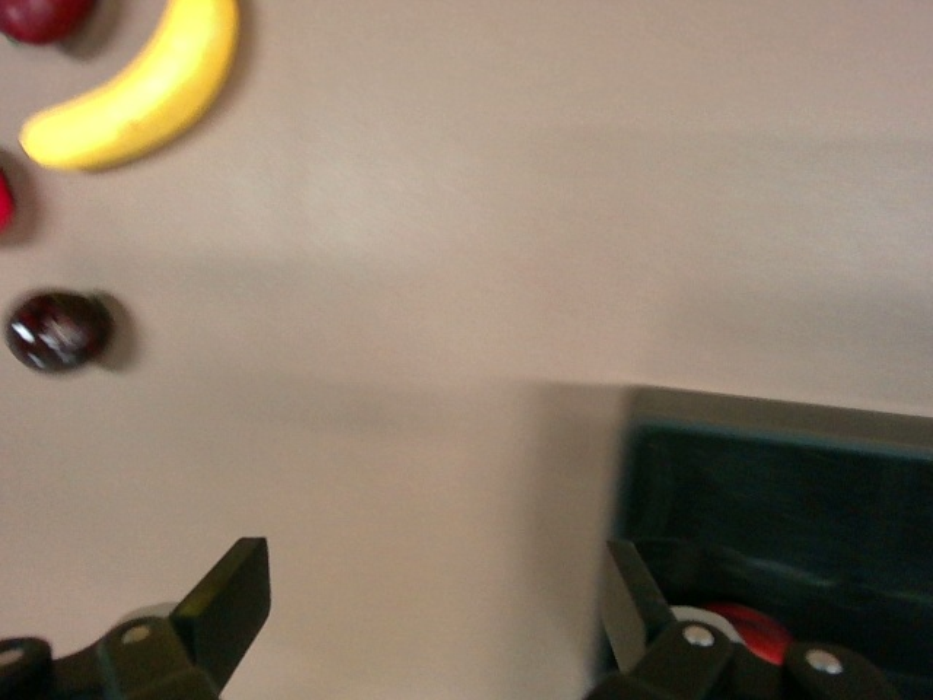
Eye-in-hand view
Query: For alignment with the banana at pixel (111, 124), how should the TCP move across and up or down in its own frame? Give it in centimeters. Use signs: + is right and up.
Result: -21.8, 19.1
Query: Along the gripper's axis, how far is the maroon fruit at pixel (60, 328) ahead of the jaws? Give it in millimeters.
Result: 221
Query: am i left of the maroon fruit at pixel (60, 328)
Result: no
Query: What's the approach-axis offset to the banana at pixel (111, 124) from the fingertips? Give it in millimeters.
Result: 207
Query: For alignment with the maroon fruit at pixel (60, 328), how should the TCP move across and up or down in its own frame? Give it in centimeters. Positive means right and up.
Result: -26.8, 6.2
